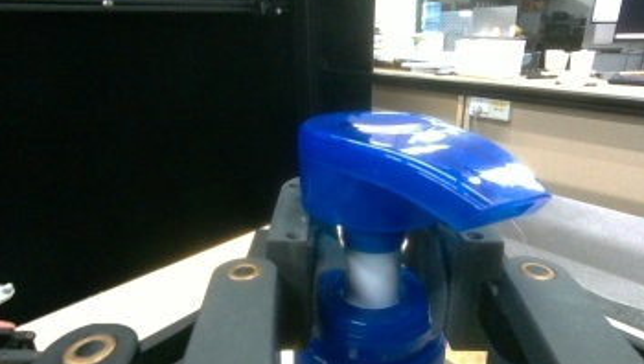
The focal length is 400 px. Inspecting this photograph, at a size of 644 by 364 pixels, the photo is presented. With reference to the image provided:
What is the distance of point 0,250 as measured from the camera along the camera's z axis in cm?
107.7

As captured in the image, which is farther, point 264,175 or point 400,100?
point 400,100

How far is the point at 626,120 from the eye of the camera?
1215 mm

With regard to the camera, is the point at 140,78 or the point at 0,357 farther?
the point at 140,78

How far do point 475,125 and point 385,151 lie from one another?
1.654 m

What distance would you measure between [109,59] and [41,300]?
0.728 m

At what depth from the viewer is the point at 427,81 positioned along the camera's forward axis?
1.223 m

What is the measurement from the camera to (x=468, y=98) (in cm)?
158.0

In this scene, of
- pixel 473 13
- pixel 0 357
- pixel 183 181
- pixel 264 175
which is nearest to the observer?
pixel 0 357

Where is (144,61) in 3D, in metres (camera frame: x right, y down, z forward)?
(-0.526, -0.358, 1.188)

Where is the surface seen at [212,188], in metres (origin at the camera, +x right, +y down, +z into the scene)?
(-0.396, 0.023, 1.458)

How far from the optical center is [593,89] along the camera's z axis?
3.533ft

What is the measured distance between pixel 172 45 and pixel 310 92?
1.668ft

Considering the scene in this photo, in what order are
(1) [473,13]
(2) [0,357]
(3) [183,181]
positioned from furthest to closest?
(1) [473,13], (3) [183,181], (2) [0,357]

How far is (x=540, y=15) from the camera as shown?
4.206m

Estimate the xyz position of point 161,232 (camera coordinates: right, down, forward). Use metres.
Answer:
(-0.546, 0.172, 1.366)

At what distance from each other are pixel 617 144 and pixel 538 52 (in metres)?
0.633

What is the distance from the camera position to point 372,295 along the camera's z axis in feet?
0.268

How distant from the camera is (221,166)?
145.5 cm

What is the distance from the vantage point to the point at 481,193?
6.3 centimetres

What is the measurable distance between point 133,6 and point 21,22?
0.270 m

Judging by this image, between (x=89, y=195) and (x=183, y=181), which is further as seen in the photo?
(x=183, y=181)

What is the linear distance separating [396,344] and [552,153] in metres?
1.556
